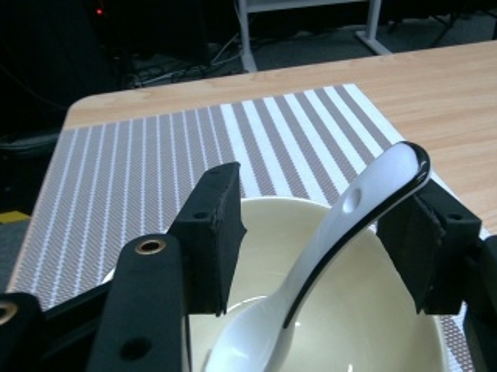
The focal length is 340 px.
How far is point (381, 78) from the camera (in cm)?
38.7
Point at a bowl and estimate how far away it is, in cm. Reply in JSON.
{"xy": [362, 332], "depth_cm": 16.0}
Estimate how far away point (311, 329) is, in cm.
17.4
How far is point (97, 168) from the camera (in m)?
0.28
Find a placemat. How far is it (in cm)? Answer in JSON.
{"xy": [303, 138], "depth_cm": 30.7}
